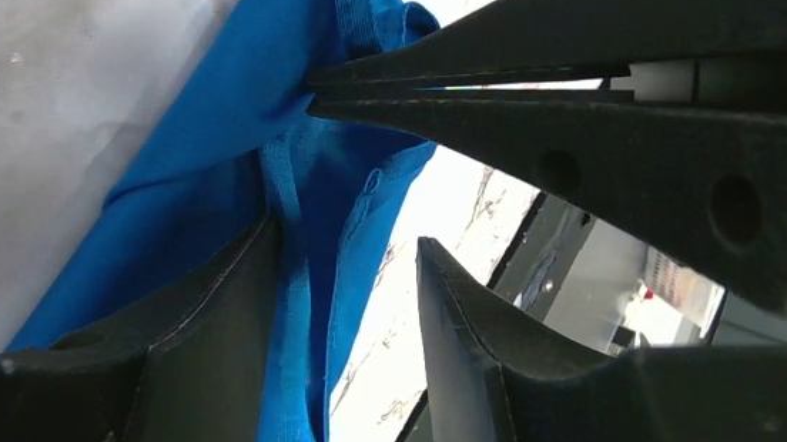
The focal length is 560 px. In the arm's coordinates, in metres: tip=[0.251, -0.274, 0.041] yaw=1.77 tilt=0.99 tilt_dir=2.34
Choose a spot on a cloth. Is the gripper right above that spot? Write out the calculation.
Cloth: pixel (235, 150)
Spot straight below the gripper: (308, 233)
Error right in the image ≈ -0.020 m
Error up in the image ≈ 0.031 m
Image right, in the arm's axes = (cos(yaw), sin(yaw)) = (cos(1.77), sin(1.77)) = (-0.198, 0.980)
Image up, in the arm's axes = (-sin(yaw), cos(yaw)) = (-0.980, -0.198)
Move = error right × image right + error up × image up = -0.020 × (-0.198, 0.980) + 0.031 × (-0.980, -0.198) = (-0.026, -0.026) m
New position = tip + move = (0.251, -0.274) + (-0.026, -0.026) = (0.225, -0.300) m
Length of the move = √((-0.026)² + (-0.026)²) = 0.037 m
Lined up (within 0.02 m)? 0.037 ≥ 0.02, so no
